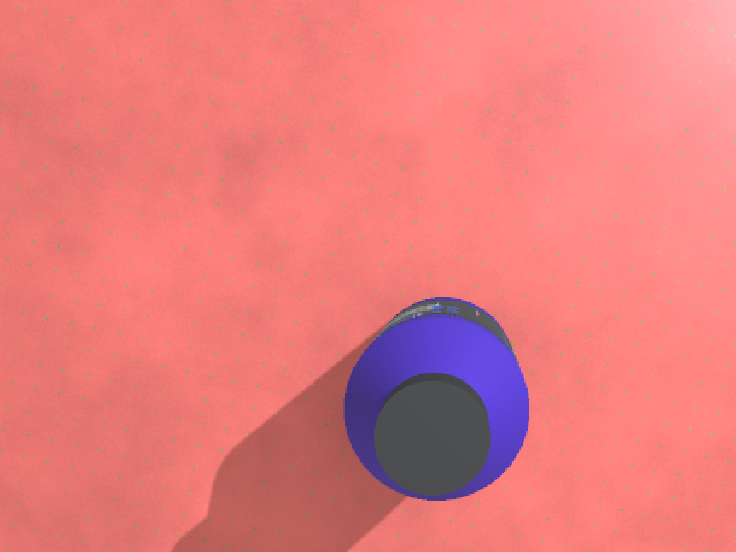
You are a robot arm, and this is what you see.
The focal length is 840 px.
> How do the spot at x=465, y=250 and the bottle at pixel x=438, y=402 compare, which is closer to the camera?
The bottle at pixel x=438, y=402.
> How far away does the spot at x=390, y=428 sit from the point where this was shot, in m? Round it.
Roughly 0.22 meters.
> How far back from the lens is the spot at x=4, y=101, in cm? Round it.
Roughly 34 centimeters.
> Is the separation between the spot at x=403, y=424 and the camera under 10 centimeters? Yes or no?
No.
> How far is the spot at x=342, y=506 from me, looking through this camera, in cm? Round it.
Roughly 33 centimeters.
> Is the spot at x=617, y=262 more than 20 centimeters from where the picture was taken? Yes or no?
Yes.
